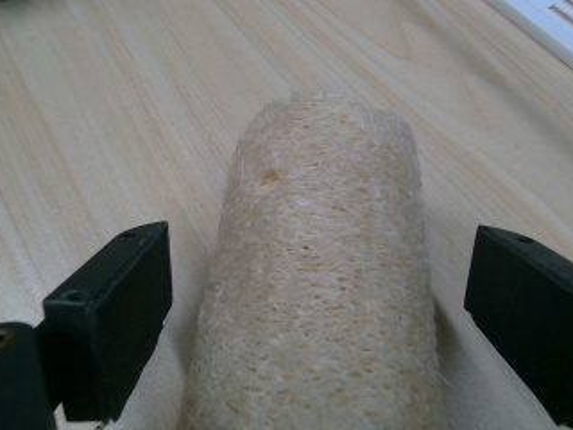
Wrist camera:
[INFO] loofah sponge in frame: YES
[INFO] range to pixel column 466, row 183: 131 mm
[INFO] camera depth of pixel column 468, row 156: 136 mm
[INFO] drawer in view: NO
